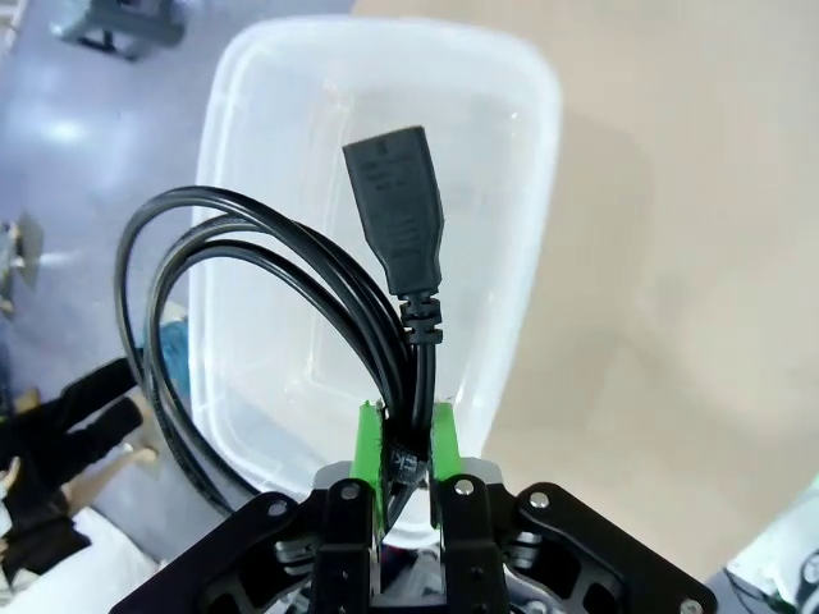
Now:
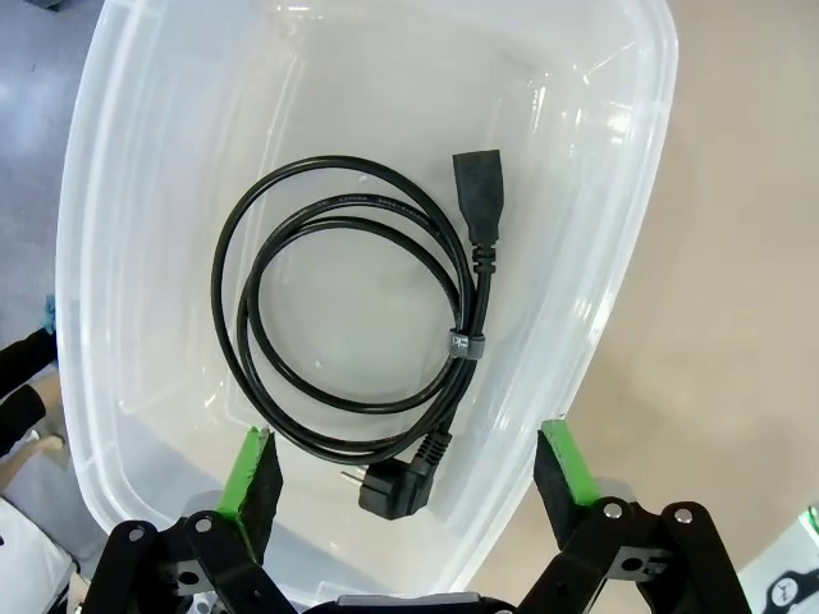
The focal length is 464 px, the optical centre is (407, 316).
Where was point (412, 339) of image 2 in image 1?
hidden
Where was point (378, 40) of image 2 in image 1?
[398, 103]
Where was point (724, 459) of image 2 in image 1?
[717, 417]
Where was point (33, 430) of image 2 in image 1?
[128, 441]
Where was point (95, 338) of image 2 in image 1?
[214, 315]
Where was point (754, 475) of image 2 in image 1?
[751, 434]
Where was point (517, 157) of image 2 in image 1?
[504, 178]
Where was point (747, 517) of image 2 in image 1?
[753, 476]
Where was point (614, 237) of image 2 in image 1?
[534, 224]
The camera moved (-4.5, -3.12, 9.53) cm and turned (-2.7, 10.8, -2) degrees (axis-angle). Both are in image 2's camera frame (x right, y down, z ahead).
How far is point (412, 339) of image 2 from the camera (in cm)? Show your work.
Same point in image 1: hidden, so can't triangulate
Depth: about 26.6 cm
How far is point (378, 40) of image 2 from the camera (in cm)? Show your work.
Same point in image 1: (398, 103)
Lens distortion: too large to triangulate
Depth: about 21.5 cm
